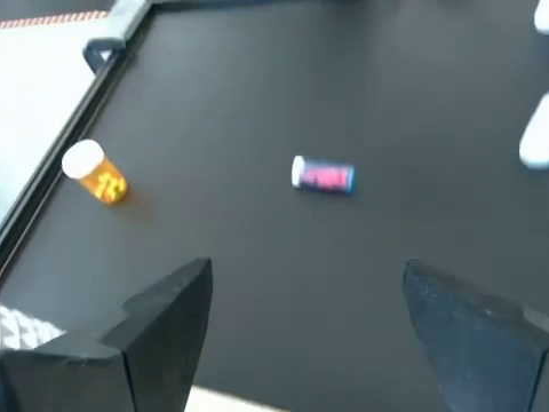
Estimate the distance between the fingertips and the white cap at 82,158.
15.0 inches
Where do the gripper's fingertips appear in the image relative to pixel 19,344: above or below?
above
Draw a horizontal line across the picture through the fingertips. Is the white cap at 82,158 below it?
no
